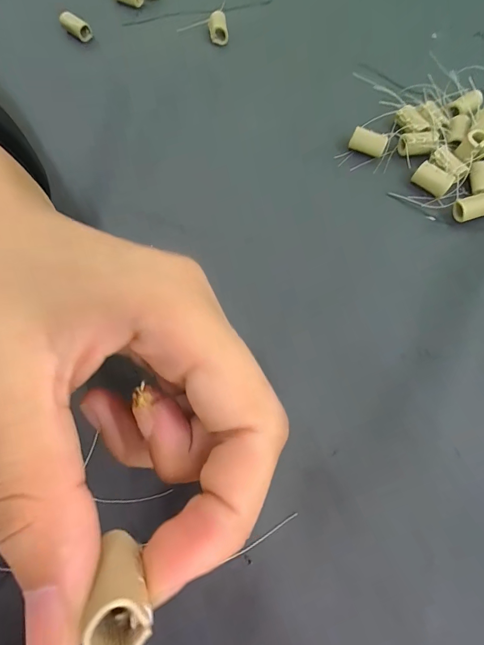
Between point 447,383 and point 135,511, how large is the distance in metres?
0.143

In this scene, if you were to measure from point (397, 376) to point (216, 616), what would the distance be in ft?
0.393

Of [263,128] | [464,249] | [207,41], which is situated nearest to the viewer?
[464,249]

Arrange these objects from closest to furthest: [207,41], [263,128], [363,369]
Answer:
[363,369] → [207,41] → [263,128]

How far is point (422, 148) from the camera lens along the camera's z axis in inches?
8.06

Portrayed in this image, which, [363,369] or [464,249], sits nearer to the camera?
[363,369]

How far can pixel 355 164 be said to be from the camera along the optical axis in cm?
21.0

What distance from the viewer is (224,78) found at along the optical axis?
9.74 inches

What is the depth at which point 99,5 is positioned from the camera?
0.263 meters

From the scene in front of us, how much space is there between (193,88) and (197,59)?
1.8 cm

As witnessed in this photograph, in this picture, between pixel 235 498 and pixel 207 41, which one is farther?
pixel 207 41

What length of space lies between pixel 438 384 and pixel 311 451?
2.56 inches

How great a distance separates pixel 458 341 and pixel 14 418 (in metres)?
0.175

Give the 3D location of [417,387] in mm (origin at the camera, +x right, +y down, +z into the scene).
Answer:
(79, 29, 158)

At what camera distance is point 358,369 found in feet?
0.537

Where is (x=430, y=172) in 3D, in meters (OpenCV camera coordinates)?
(0.105, -0.083, 0.196)

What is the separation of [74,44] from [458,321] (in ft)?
1.007

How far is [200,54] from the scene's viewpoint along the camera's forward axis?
0.232 metres

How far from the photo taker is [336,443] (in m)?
0.151

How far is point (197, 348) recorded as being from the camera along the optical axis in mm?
78

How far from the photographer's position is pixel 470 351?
0.161 m

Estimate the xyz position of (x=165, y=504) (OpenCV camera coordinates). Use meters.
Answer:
(-0.030, 0.072, 0.139)

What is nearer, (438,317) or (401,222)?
(438,317)
